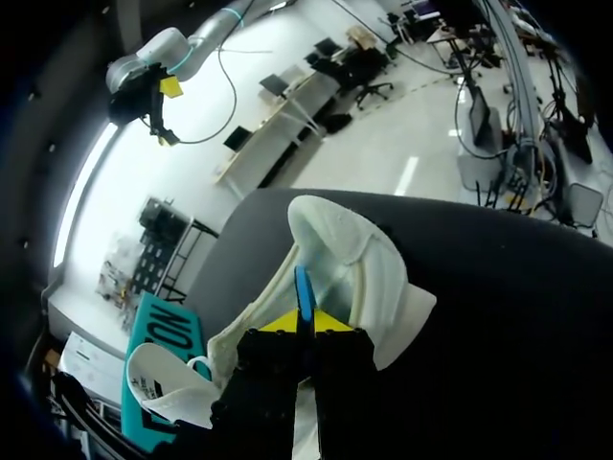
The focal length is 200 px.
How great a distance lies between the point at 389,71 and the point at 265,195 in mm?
3770

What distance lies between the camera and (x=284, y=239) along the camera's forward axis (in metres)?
0.331

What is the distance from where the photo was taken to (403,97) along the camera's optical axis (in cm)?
177.1

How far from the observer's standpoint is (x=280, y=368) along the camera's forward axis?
0.217 ft

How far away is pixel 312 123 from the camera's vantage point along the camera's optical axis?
8.385ft

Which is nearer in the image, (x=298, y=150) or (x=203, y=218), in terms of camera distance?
(x=203, y=218)

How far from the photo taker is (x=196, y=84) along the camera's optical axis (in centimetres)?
201.0

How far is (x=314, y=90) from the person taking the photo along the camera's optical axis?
3001 mm

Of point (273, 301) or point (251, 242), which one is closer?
point (273, 301)

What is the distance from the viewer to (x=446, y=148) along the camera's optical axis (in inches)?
42.10

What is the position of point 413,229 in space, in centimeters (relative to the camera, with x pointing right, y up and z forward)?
(10.3, 0.6, 17.7)

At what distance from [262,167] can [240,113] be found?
0.926 metres

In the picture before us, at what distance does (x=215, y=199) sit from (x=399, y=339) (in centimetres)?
290.0

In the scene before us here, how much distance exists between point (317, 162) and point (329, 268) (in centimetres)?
234.0

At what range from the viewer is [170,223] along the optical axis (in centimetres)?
202.2

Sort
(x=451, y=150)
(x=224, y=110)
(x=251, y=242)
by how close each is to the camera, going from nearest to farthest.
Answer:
(x=251, y=242), (x=451, y=150), (x=224, y=110)

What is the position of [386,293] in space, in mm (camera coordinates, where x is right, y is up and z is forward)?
(43, -32, 102)

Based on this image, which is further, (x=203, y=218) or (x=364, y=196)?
(x=203, y=218)

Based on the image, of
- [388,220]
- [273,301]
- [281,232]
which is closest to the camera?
[273,301]

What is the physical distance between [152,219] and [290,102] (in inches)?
98.14

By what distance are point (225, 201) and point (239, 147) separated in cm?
81.0

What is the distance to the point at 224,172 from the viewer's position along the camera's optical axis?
2.184 metres

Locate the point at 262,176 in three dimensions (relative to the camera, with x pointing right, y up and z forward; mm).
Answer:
(-677, 897, 2961)
